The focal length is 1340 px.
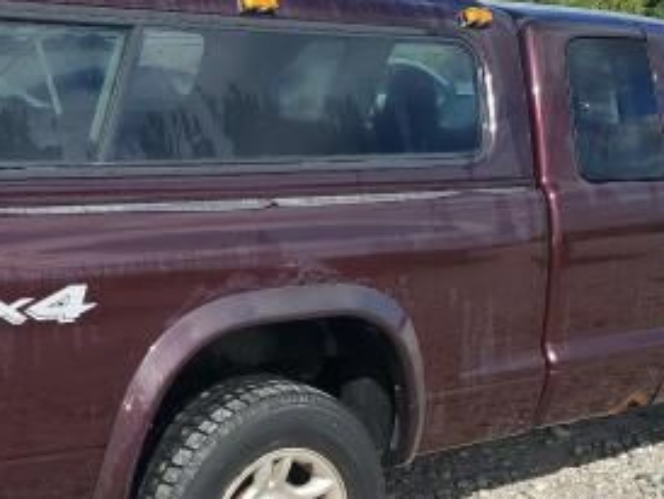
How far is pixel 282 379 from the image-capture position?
13.1ft

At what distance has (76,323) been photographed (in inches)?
131

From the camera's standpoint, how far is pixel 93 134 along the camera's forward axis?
3.50 meters

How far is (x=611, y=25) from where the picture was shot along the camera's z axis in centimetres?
487

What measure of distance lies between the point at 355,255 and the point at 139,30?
891 millimetres

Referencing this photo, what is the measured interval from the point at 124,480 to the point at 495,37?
76.1 inches

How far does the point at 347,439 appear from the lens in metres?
3.93

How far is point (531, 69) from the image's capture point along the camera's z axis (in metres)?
4.51

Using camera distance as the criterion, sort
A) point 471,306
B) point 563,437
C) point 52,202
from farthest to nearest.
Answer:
1. point 563,437
2. point 471,306
3. point 52,202

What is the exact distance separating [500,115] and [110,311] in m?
1.62

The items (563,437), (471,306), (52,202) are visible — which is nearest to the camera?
(52,202)

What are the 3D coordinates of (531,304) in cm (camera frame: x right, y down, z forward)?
(66, 18, 443)

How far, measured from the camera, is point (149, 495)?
3.63 metres

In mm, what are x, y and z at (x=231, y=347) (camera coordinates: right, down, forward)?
(-296, 289, 3927)

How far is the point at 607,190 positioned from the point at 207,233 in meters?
1.67

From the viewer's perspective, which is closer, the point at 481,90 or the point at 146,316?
the point at 146,316

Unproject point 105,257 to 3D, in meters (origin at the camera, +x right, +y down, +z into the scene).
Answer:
(-0.57, 0.02, 3.38)

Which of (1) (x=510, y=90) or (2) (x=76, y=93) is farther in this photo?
(1) (x=510, y=90)

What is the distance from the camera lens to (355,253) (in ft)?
12.8

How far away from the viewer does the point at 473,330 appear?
4271 mm

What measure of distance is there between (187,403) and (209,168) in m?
0.67

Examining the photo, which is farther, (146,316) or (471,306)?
(471,306)

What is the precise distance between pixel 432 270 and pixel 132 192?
1055 millimetres
